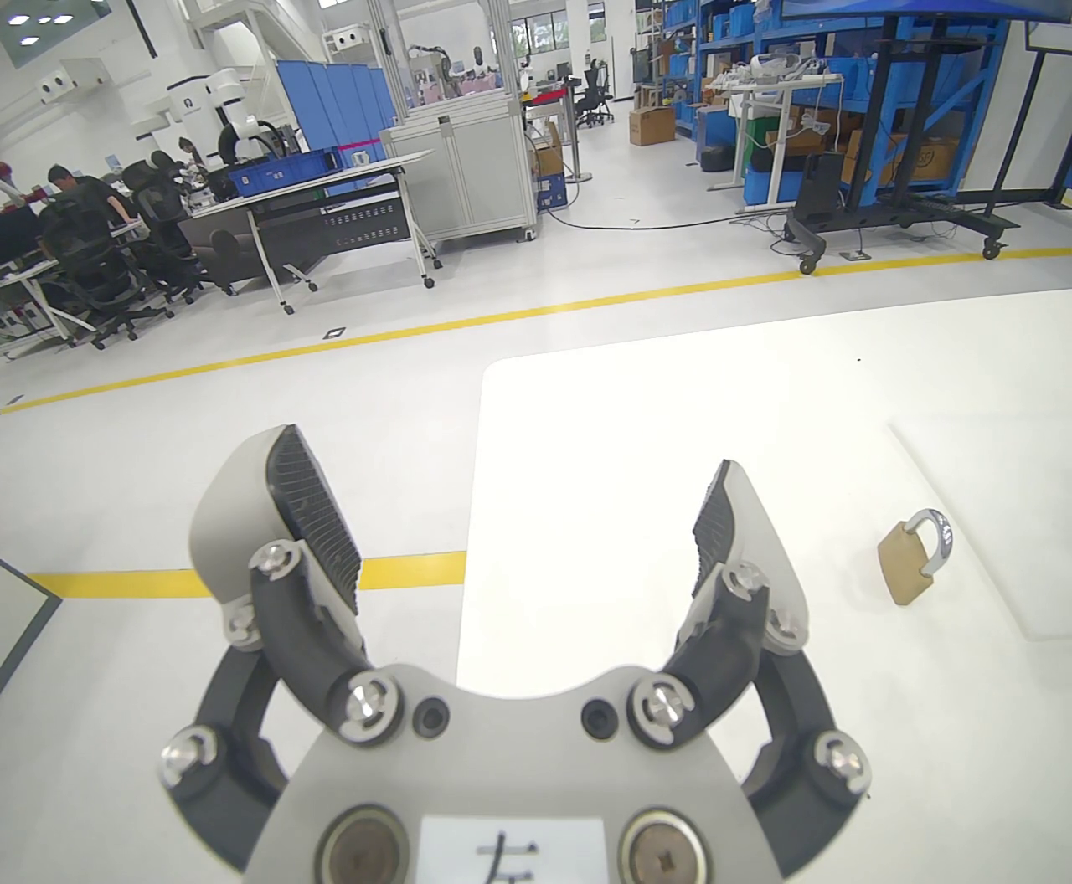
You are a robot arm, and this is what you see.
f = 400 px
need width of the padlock 38 millimeters.
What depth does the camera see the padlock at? 233 millimeters.
